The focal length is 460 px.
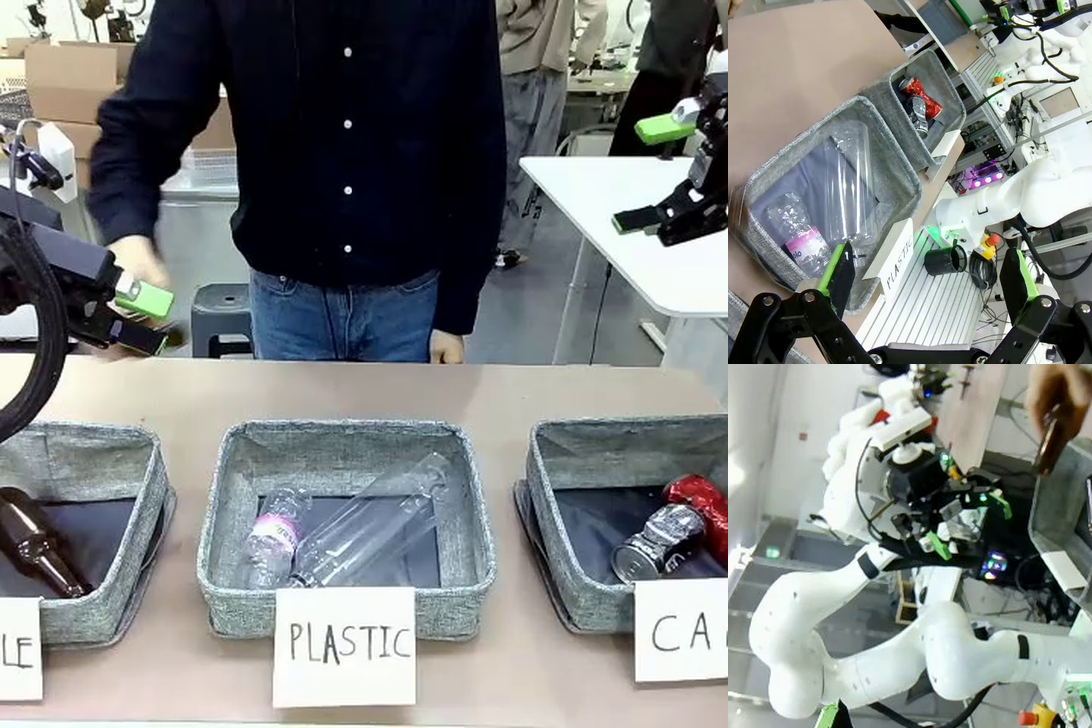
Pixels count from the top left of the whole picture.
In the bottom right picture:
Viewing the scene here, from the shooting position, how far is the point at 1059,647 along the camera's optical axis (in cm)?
92.6

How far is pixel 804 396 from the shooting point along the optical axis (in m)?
5.296

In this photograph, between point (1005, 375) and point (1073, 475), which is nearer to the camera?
point (1073, 475)

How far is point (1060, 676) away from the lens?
91.2 centimetres

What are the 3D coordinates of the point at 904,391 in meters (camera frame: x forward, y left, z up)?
(1.995, 0.037, 0.698)

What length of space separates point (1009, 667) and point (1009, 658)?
0.067 feet

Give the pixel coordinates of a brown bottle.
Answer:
[1050, 439]

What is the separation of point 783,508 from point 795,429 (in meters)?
1.065

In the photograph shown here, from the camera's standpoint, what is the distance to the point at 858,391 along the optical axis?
5.293 m

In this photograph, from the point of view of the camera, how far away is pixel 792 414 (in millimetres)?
5372

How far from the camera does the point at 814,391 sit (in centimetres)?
527.1

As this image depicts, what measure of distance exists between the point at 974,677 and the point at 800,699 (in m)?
0.351

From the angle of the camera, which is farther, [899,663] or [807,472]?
[807,472]

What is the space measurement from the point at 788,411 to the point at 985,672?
5149 millimetres

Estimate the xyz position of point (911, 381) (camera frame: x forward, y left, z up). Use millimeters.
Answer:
(2001, 5, 750)

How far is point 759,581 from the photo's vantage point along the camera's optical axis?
4947 millimetres

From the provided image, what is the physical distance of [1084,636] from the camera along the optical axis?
0.957 meters

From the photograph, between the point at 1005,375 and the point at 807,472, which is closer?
the point at 1005,375
